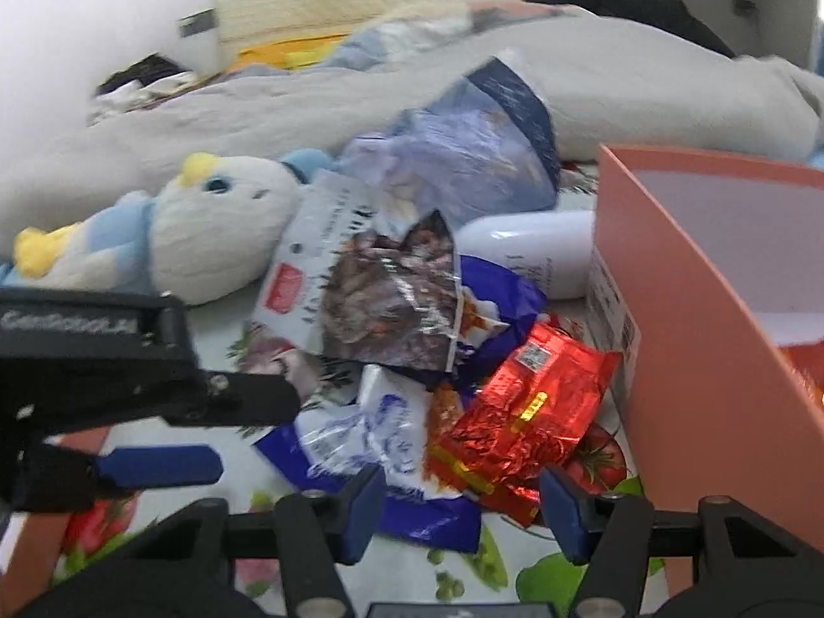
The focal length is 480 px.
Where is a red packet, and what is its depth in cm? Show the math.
Pixel: (535, 410)
Endpoints: (482, 388), (576, 444)
Span in the image = √((576 − 482)² + (444 − 388)²) = 109 px
True span ≈ 5.3 cm
Depth = focal length × true span / span in the image = 480 × 5.3 / 109 = 23.3 cm
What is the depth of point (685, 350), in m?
0.152
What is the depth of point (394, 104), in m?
0.447
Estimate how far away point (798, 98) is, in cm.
54.6
